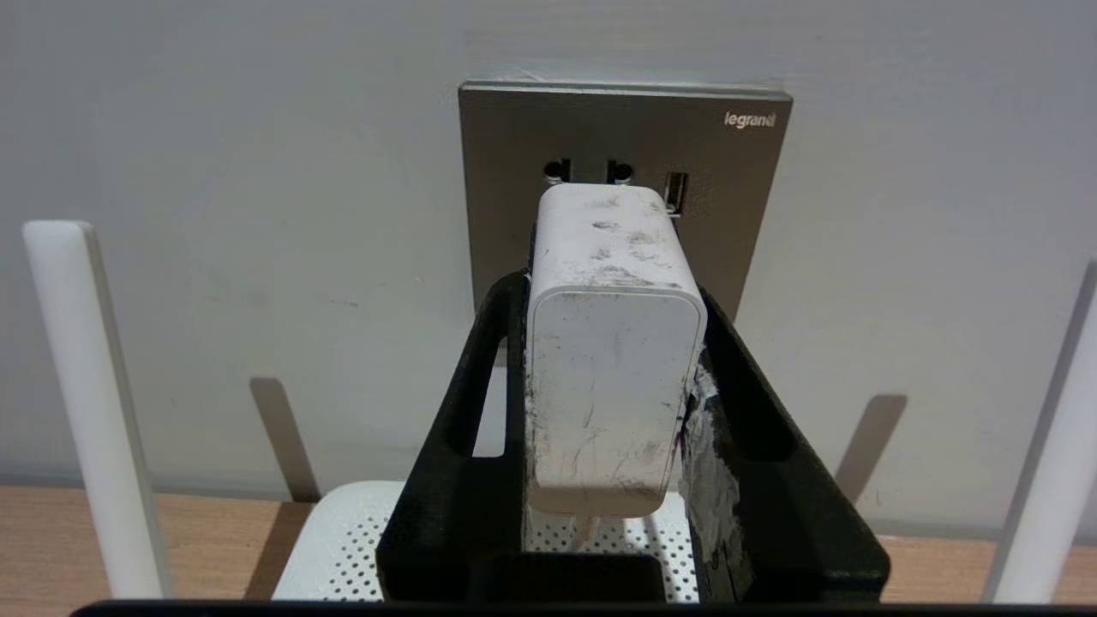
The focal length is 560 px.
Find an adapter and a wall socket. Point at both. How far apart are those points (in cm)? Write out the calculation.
Adapter: pixel (609, 361), depth ≈ 9.7 cm
Wall socket: pixel (505, 171), depth ≈ 15.1 cm
Offset in the image plane ≈ 5.2 cm
Depth offset = 15.1 - 9.7 = 5.4 cm
Total distance = √(offset in the image plane² + depth offset²) = √(5.2² + 5.4²) = 7.5 cm
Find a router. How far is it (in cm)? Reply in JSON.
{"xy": [334, 548], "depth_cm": 20.0}
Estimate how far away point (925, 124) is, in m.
0.148
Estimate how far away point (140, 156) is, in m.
0.163
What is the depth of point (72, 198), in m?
0.171
